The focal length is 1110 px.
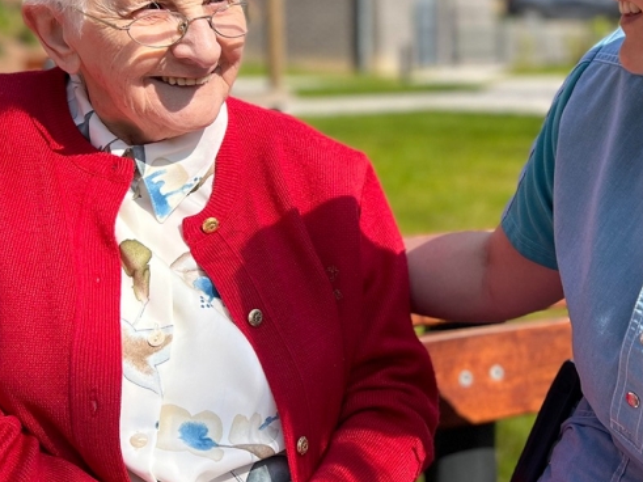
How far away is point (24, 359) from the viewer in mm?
1790

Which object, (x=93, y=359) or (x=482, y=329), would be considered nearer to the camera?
(x=93, y=359)

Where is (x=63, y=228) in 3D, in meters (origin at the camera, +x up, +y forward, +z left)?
(0.02, 1.83, 0.41)

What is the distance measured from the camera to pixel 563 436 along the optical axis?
198 centimetres

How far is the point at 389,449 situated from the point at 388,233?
15.7 inches

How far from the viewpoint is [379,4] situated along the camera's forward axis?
70.5ft

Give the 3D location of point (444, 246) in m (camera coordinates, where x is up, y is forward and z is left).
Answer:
(-0.01, 2.17, -0.24)

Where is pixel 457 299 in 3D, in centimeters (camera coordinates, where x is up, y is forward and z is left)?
(-11, 215, -26)

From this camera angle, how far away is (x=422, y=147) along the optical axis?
930cm

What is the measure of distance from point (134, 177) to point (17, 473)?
50 centimetres

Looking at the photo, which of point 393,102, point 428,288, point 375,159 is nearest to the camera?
point 428,288

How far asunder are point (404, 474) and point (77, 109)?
0.84 meters

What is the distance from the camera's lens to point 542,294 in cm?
212

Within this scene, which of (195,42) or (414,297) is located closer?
(195,42)

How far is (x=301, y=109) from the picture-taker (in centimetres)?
1300

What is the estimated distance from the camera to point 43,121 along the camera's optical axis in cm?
193

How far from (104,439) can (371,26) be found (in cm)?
2020

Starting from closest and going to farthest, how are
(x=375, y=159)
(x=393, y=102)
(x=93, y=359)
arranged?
1. (x=93, y=359)
2. (x=375, y=159)
3. (x=393, y=102)

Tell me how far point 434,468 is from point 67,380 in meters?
0.97

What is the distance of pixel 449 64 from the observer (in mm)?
26345

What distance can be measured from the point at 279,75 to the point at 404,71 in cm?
915

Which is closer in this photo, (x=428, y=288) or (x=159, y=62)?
(x=159, y=62)

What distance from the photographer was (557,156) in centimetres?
188
